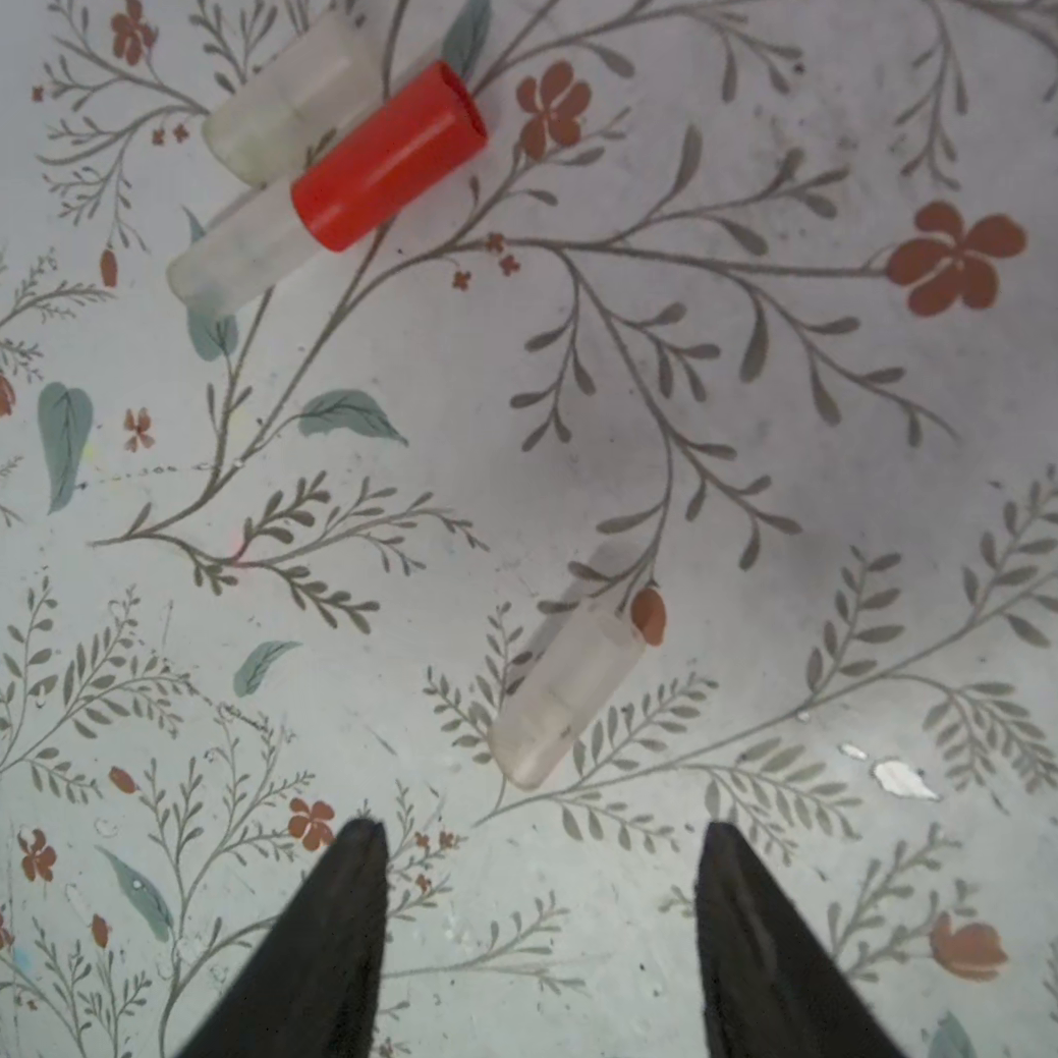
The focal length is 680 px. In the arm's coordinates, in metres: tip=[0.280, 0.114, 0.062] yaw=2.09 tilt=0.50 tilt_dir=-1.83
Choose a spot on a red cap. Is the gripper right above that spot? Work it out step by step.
Red cap: at (392, 158)
Spot straight below the gripper: (624, 701)
Error right in the picture ~ -0.041 m
Error up in the picture ~ 0.099 m
Picture right, in the arm's axes = (cos(yaw), sin(yaw)) = (cos(2.09), sin(2.09)) = (-0.496, 0.868)
Picture up, in the arm's axes = (-sin(yaw), cos(yaw)) = (-0.868, -0.496)
Move = error right * picture right + error up * picture up = -0.041 * (-0.496, 0.868) + 0.099 * (-0.868, -0.496) = (-0.066, -0.085) m
Target = tip + move = (0.280, 0.114) + (-0.066, -0.085) = (0.214, 0.029) m
Length of the move = sqrt((-0.066)**2 + (-0.085)**2) = 0.108 m
Lined up (within 0.02 m)? 0.108 >= 0.02, so no
